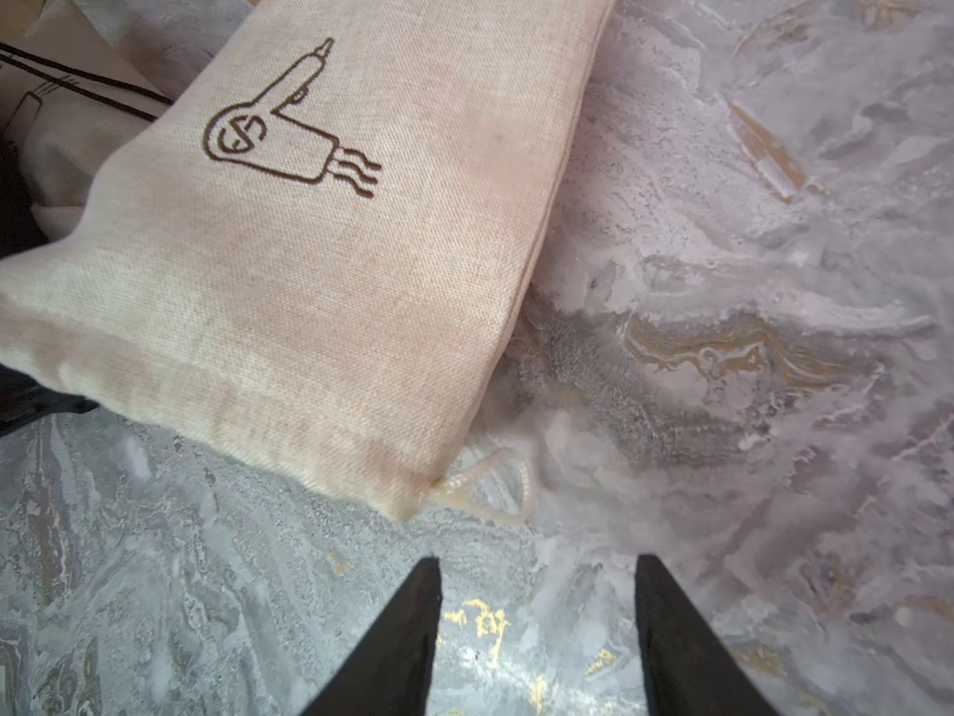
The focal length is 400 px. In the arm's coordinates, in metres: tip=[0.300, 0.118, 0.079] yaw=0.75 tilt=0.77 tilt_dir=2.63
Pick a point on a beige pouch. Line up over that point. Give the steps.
Beige pouch: at (275, 296)
Spot straight below the gripper: (583, 536)
Gap right in the picture ≈ -0.092 m
Gap up in the picture ≈ 0.076 m
Picture right, in the arm's axes = (cos(yaw), sin(yaw)) = (cos(0.75), sin(0.75)) = (0.732, 0.682)
Picture up, in the arm's axes = (-sin(yaw), cos(yaw)) = (-0.682, 0.732)
Move = gap right × picture right + gap up × picture up = -0.092 × (0.732, 0.682) + 0.076 × (-0.682, 0.732) = (-0.119, -0.007) m
New position = tip + move = (0.300, 0.118) + (-0.119, -0.007) = (0.181, 0.111) m
Distance to move = √((-0.119)² + (-0.007)²) = 0.119 m
Lined up to begin with (within 0.02 m)? 0.119 ≥ 0.02, so no
